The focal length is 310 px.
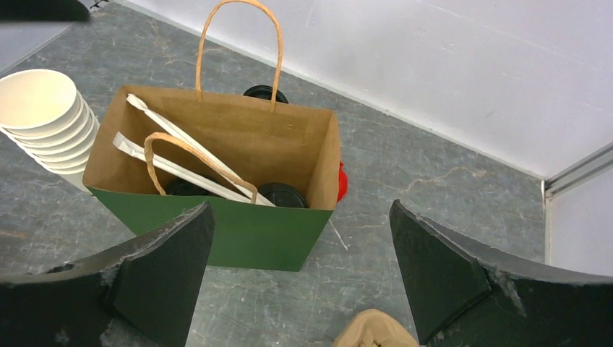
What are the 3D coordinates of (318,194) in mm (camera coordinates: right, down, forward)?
(15, 22, 341)

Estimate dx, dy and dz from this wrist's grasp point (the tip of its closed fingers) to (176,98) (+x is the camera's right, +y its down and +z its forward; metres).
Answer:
(-0.129, -0.094, 0.166)

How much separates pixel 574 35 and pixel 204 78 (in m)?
0.664

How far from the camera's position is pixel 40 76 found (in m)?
0.368

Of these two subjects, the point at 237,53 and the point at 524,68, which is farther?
the point at 237,53

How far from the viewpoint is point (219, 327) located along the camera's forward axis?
44.8 centimetres

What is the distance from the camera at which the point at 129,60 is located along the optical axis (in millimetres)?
682

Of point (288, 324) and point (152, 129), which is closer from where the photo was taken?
point (152, 129)

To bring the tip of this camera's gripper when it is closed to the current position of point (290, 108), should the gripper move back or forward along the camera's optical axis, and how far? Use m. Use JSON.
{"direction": "forward", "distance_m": 0.170}

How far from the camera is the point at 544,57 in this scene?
51.2 centimetres

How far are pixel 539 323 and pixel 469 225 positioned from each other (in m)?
0.599

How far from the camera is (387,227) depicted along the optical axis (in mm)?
563

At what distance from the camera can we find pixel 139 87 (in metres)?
0.307

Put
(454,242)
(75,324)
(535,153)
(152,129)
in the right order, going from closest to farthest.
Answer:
(75,324)
(454,242)
(152,129)
(535,153)

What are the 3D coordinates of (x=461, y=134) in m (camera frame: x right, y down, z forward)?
(0.346, -0.089, 0.687)

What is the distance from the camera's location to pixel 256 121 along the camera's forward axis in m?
0.340

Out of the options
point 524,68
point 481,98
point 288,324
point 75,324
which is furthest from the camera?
point 481,98

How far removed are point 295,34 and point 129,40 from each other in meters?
0.383

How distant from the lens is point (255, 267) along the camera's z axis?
18.93 inches

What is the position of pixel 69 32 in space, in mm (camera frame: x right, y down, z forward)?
(-532, -320, 698)

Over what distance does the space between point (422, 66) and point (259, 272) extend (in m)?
0.490

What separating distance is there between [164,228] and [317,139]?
0.265 meters

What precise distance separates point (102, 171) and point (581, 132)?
2.510 ft

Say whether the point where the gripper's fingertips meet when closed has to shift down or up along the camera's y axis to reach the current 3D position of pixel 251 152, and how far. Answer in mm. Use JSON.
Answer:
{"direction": "up", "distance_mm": 45}

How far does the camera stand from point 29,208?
0.495 metres

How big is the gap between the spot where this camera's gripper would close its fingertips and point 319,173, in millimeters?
206

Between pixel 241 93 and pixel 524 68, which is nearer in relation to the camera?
pixel 524 68
